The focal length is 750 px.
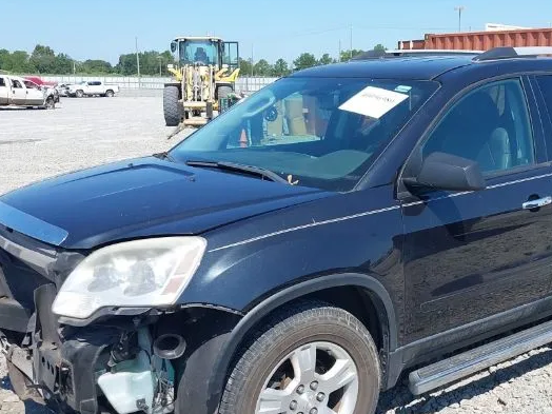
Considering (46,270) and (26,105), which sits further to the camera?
(26,105)

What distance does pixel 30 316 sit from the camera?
11.1 ft

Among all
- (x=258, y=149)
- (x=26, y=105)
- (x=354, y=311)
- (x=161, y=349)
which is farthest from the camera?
(x=26, y=105)

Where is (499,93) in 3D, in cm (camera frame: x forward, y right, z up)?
(408, 124, 63)

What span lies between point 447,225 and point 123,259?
1.55m

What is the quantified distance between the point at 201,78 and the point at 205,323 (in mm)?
20875

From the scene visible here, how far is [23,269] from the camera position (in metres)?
3.39

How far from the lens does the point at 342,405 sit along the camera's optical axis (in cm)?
333

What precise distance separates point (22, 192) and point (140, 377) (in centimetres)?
134

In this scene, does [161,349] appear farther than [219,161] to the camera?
No

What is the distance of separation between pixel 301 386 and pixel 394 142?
123 centimetres

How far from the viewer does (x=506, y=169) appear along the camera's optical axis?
3952 millimetres

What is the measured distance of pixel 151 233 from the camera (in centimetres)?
298

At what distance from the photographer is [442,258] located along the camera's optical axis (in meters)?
3.57

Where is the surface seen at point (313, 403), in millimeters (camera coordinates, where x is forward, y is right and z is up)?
(3231, 163, -862)

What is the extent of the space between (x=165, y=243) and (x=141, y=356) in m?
0.46

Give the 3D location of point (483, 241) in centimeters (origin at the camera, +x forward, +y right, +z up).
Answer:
(373, 105, -18)

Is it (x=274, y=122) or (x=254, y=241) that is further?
(x=274, y=122)

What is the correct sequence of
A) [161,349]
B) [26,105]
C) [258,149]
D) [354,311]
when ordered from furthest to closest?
[26,105]
[258,149]
[354,311]
[161,349]

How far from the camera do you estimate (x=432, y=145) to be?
3669 mm

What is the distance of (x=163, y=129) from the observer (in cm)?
2440

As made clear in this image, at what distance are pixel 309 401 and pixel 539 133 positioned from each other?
6.85ft

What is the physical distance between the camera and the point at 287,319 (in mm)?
3080
